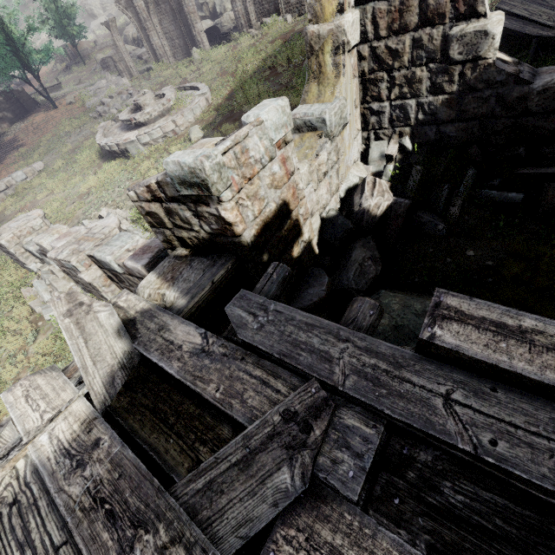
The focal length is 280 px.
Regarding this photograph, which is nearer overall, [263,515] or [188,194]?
[263,515]

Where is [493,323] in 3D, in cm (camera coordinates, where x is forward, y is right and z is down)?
(142, 111, 24)

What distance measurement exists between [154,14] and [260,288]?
2898 cm

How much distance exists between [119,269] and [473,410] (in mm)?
6299

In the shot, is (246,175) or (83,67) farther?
(83,67)

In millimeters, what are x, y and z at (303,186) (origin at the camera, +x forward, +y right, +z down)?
(3682, 351, -1202)

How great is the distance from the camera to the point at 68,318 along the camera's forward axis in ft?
7.19

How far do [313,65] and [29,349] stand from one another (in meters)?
9.46

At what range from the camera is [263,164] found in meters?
2.62

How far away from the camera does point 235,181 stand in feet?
7.71

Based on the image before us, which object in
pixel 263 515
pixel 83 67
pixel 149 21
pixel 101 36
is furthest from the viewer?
pixel 101 36

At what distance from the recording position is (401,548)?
1.03 metres

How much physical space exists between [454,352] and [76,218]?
13.7 meters

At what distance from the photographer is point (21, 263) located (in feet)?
30.8

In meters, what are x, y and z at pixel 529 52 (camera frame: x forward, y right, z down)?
(6.48, 5.88, -5.25)

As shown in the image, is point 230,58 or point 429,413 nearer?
point 429,413

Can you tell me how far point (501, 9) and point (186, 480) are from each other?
1076 cm

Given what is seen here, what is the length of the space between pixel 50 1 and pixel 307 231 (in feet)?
213

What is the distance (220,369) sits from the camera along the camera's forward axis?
1.77 m

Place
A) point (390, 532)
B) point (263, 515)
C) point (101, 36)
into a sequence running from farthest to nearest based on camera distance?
point (101, 36), point (263, 515), point (390, 532)

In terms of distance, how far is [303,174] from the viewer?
360 cm

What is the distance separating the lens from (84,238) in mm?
6758

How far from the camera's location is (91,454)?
156 centimetres
